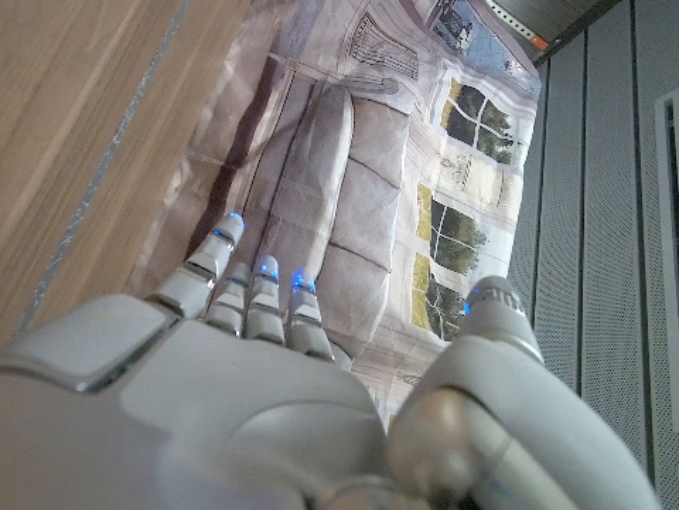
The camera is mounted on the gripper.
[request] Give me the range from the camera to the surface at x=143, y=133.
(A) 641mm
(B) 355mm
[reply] B
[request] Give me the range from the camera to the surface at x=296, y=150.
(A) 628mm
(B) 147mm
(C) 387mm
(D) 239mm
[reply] A
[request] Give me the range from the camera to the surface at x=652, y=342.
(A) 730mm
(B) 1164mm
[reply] B
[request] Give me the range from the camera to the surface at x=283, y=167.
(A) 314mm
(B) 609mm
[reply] B
